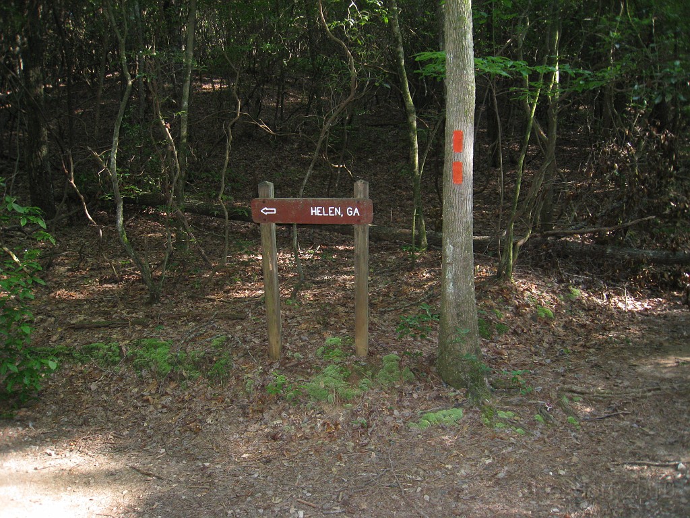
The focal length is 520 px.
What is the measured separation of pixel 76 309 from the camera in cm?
760

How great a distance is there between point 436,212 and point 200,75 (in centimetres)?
798

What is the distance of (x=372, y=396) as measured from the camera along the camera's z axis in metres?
5.43

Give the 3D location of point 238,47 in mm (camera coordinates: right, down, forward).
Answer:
(-2114, -4208, 10266)

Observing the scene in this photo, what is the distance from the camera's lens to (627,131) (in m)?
8.83

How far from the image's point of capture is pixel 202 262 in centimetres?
946

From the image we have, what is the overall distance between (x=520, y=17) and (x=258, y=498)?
24.3 ft

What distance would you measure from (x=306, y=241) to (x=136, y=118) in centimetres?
502

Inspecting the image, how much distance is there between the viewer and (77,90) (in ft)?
52.2

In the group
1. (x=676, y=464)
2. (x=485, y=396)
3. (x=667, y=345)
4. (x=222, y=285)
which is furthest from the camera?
(x=222, y=285)

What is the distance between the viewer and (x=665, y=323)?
7957mm

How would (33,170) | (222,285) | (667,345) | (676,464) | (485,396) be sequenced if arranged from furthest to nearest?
(33,170), (222,285), (667,345), (485,396), (676,464)

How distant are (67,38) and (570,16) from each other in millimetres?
10889

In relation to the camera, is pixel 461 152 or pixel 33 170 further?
pixel 33 170

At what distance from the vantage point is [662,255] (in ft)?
29.8

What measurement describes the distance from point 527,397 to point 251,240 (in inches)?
282

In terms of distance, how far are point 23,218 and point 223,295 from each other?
3670mm

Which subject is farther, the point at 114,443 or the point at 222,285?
the point at 222,285

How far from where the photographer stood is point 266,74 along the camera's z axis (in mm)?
15289

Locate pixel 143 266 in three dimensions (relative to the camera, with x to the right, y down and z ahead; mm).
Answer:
(-3027, 106, 7730)

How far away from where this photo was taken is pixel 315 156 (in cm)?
812

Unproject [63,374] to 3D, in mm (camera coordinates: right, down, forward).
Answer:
(-3344, 1373, 6125)
